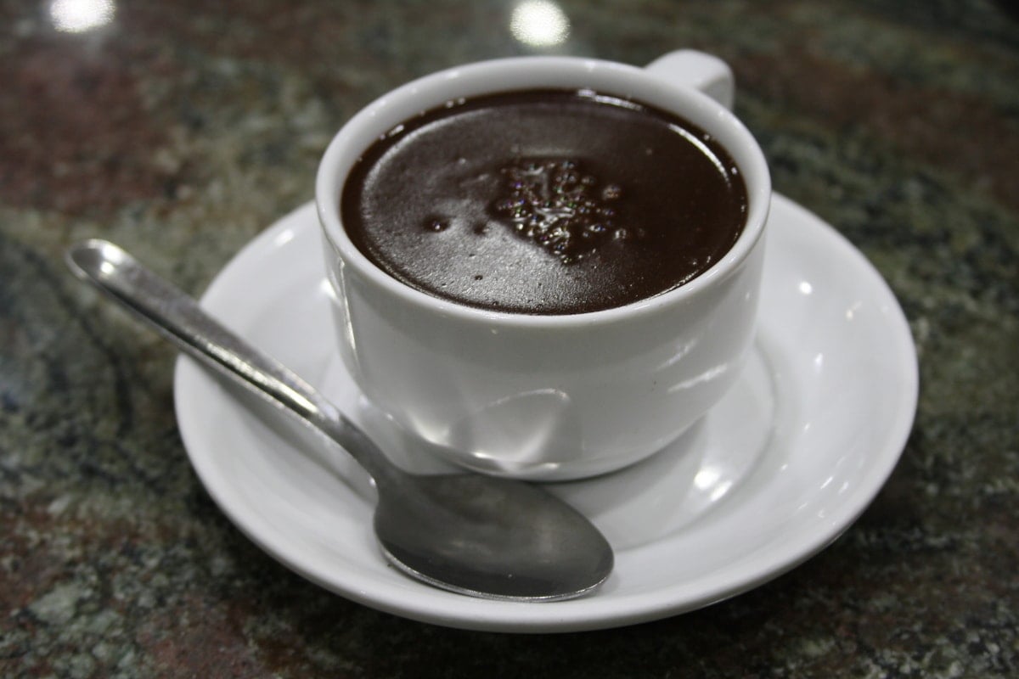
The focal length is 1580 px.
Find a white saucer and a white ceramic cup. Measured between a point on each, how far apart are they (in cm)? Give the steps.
White saucer: pixel (649, 511), depth ≈ 30.0 cm
White ceramic cup: pixel (548, 356), depth ≈ 26.8 cm
Difference in the image plane ≈ 3.6 cm
Depth difference = 30.0 - 26.8 = 3.2 cm
Total distance = √(difference in the image plane² + depth difference²) = √(3.6² + 3.2²) = 4.8 cm
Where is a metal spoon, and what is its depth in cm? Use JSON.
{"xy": [409, 505], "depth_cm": 29.4}
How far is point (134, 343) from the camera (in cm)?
35.5
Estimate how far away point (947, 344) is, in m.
0.35
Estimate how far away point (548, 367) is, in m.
0.27
